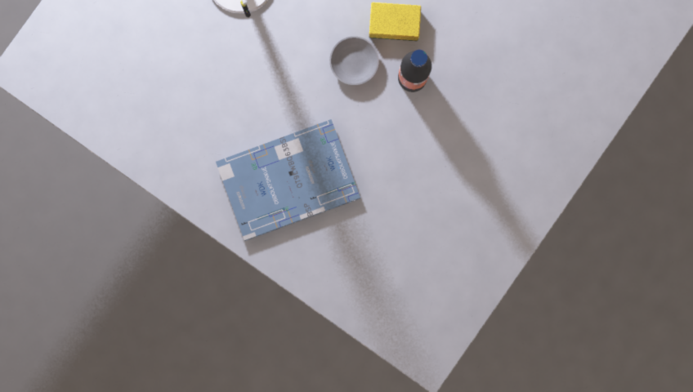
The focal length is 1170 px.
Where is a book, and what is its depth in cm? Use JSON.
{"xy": [288, 180], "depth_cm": 235.0}
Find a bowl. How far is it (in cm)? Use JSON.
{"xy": [354, 60], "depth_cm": 238.1}
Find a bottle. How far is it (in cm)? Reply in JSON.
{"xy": [414, 71], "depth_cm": 220.8}
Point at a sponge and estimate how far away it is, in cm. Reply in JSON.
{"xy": [395, 21], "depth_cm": 234.8}
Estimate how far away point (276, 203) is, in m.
2.348
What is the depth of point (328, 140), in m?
2.355
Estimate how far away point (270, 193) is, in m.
2.349
